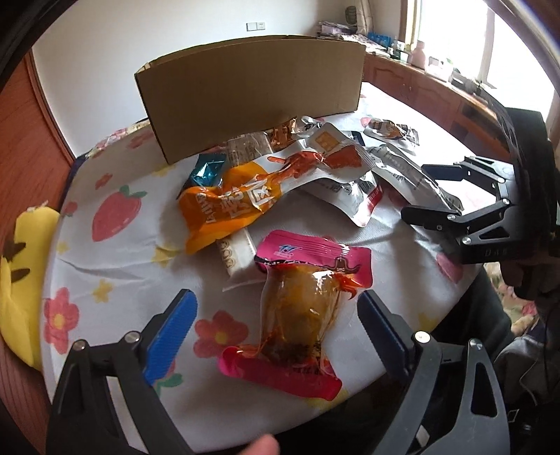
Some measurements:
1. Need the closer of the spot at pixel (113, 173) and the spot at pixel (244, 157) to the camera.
the spot at pixel (244, 157)
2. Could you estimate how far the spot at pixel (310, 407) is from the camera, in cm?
9.2 cm
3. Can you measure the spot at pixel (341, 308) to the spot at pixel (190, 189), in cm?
15.0 cm
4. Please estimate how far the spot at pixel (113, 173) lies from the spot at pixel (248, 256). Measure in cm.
26.5 cm
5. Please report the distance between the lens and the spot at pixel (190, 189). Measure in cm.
17.0 cm
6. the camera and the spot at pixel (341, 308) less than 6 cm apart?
no
